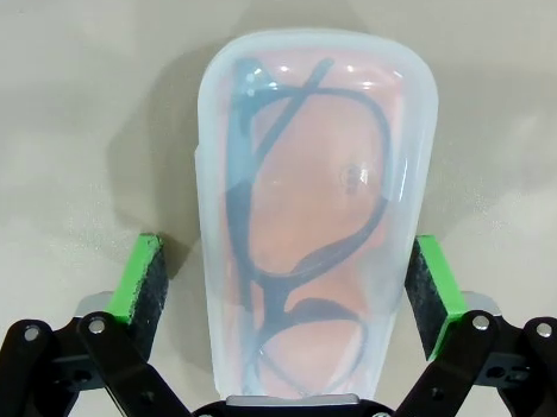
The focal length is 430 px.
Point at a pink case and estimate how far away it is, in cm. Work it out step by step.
Position in the image: (317, 208)
Opposite edges: (199, 211), (418, 216)
Size in the image = sqrt((418 - 199)^2 + (216 - 211)^2) = 219 px
True size: about 6.6 cm
Depth = focal length * true size / size in the image = 430 * 6.6 / 219 = 13.0 cm
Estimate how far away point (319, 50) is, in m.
0.116
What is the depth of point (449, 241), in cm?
14.2
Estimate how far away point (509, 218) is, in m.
0.137
